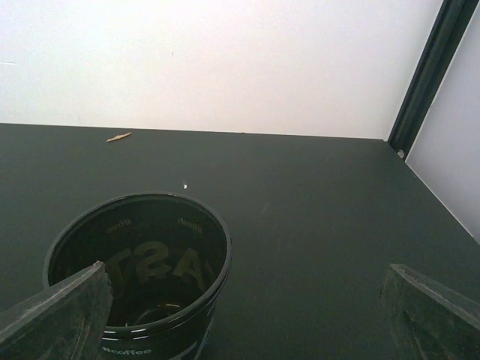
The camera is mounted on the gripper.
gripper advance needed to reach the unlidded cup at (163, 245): 0.086 meters.
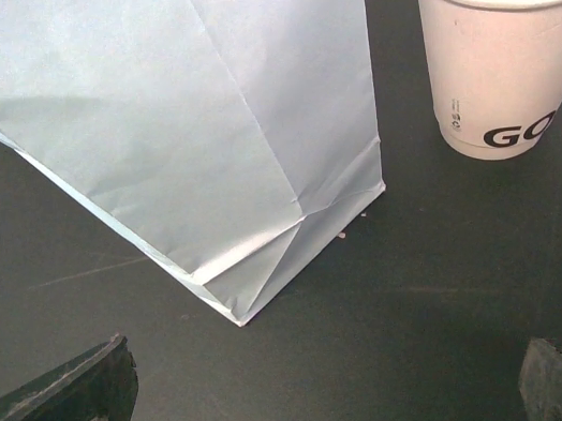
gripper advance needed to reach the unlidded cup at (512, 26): 0.100 meters.
